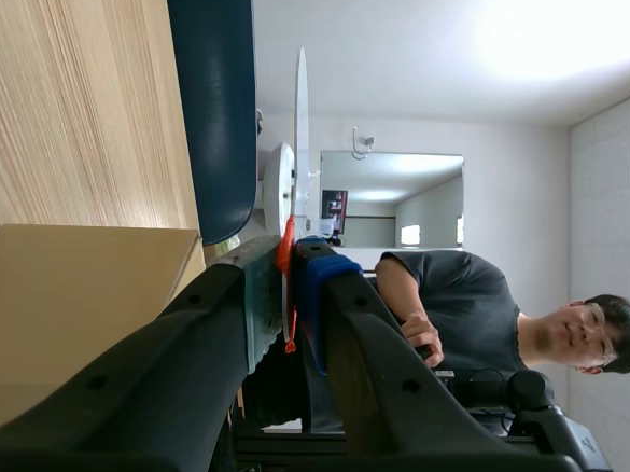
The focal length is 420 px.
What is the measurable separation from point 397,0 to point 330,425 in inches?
55.59

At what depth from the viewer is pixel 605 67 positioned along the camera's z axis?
1825mm

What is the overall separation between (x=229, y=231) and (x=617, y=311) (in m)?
0.903

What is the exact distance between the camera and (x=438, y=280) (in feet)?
3.516

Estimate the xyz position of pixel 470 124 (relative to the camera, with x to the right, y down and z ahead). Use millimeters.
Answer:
(944, -679, 2530)

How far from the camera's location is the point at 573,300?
7.922ft

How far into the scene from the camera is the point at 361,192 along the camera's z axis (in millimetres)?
2889

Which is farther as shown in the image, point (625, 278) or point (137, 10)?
point (625, 278)

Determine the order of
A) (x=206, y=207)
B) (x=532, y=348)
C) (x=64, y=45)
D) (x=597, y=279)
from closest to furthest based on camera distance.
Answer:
(x=64, y=45) < (x=206, y=207) < (x=532, y=348) < (x=597, y=279)

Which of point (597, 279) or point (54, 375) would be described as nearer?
point (54, 375)

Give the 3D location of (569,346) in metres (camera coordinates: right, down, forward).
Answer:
(0.619, 0.269, 0.991)

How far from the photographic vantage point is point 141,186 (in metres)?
0.393

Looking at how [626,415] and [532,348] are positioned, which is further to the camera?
[626,415]

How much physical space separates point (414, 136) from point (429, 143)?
0.336ft

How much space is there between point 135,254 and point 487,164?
102.93 inches

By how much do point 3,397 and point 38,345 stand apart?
0.019 meters

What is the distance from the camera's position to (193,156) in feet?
1.815

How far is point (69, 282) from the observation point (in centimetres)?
18.5

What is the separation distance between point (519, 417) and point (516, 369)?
0.685 ft

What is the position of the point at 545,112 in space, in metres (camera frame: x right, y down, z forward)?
(1.317, -0.706, 2.348)

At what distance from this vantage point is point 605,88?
2016 millimetres

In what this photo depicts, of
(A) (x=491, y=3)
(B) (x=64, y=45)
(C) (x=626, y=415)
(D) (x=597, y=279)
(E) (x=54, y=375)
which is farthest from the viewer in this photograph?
(D) (x=597, y=279)

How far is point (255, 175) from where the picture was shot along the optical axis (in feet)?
2.075
